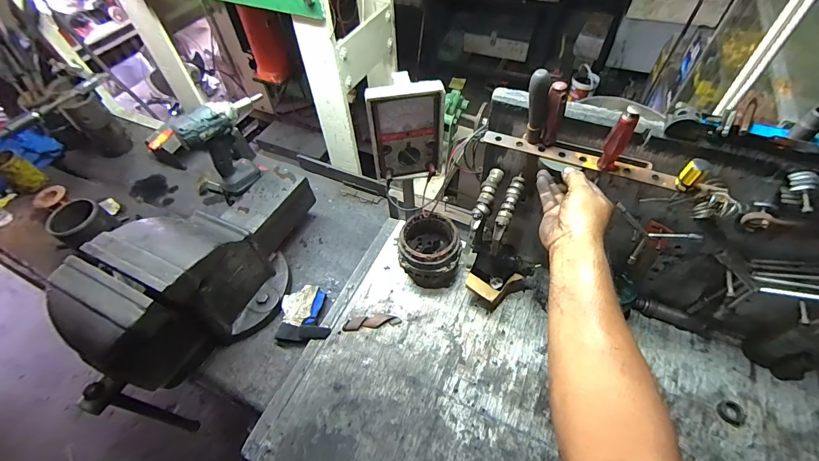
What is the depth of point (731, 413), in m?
0.62
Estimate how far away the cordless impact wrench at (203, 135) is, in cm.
82.4
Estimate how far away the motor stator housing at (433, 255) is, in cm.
79.0
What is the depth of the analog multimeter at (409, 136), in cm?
62.5
